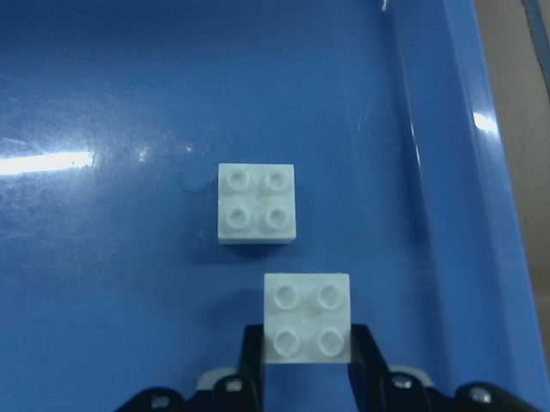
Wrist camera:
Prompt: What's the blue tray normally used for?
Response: Holding or sorting small items

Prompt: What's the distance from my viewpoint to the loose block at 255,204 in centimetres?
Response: Estimated at 16.3 centimeters.

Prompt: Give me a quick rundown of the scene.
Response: Two white 2x2 studded toy bricks are in view over a blue tray. One sits between the black gripper fingers and the other is on the tray just beyond it. The tray's raised edge runs along the right side, with a brownish surface outside it.

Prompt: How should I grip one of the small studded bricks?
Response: Close the fingers squarely on two opposite flat sides, with just enough force to keep it from slipping.

